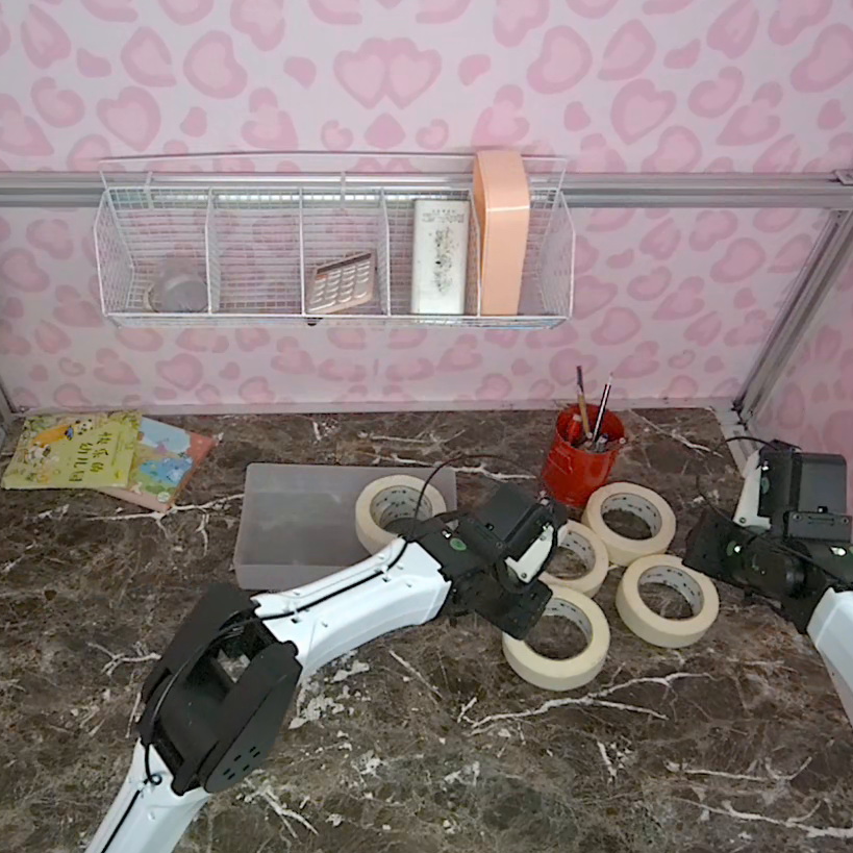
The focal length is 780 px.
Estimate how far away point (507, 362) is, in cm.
121.4
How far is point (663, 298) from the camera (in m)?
1.131
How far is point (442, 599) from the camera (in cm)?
66.8
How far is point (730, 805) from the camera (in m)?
0.850
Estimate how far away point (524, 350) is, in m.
1.192
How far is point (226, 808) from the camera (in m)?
0.851
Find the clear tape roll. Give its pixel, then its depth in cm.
(179, 283), 95.1 cm
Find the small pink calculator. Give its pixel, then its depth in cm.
(335, 283), 96.8 cm
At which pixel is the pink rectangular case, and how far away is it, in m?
(501, 179), 0.831 m
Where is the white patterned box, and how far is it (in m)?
(438, 228), 0.939 m
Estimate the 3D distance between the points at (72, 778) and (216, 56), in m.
0.828
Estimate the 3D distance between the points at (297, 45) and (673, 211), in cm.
53.0
